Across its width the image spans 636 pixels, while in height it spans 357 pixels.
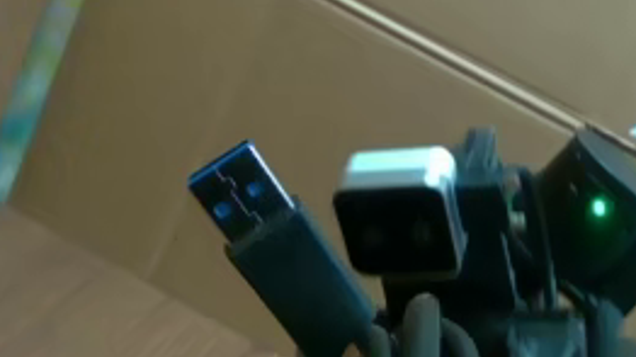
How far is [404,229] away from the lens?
0.905 feet

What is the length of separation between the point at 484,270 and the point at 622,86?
0.63 meters

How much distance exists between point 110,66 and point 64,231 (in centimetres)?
23.2

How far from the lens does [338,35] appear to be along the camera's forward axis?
904 mm

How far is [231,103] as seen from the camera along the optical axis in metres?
0.96

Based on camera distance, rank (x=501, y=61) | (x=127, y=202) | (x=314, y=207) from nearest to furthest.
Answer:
(x=501, y=61) → (x=314, y=207) → (x=127, y=202)

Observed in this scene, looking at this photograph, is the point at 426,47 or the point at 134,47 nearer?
the point at 426,47

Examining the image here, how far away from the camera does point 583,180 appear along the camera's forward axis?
0.33 m

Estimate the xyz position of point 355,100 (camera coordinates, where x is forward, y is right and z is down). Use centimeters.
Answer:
(91.9, 4.6, -9.1)

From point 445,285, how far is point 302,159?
675mm

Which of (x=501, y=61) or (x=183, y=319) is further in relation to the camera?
(x=183, y=319)

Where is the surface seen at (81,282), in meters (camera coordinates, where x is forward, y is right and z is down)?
(0.997, -0.280, 0.124)

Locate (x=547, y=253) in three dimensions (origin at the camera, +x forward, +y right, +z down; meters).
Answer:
(0.329, 0.098, 0.032)

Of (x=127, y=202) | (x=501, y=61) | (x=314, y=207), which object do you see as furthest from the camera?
(x=127, y=202)

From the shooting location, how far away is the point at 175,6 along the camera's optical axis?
0.95 metres

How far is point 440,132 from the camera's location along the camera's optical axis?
90.4 cm

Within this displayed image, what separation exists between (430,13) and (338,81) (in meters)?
0.13

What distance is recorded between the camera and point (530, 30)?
84.4 centimetres

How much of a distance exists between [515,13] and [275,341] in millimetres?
506

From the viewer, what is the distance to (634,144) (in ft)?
2.78

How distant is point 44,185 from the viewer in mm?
1067

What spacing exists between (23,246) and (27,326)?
156 millimetres
